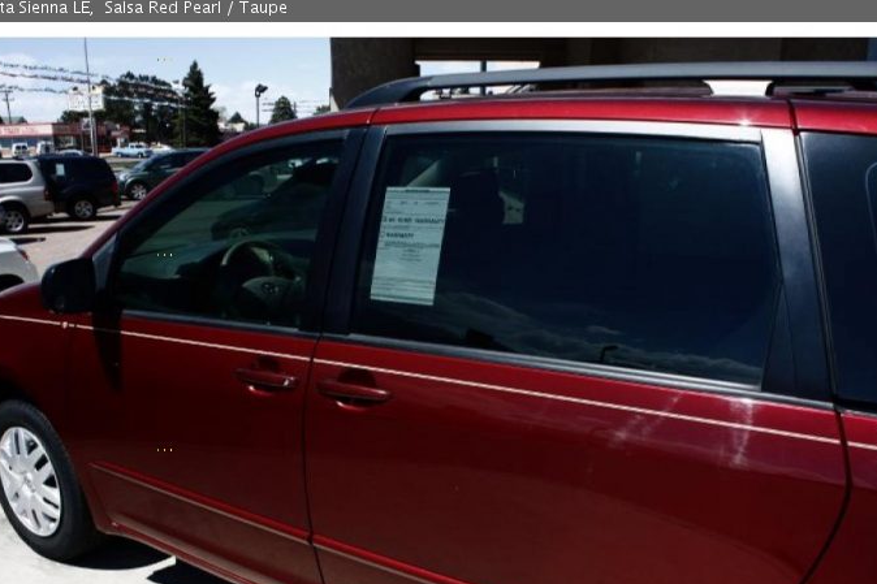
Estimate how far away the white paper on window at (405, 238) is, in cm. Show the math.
Endpoints: (418, 186), (400, 303)
True size ≈ 32.8 cm
Size in the image = √((418 - 400)² + (303 - 186)²) = 118 px
Focal length ≈ 810 px
Distance = focal length × true size / size in the image = 810 × 32.8 / 118 = 225.2 cm
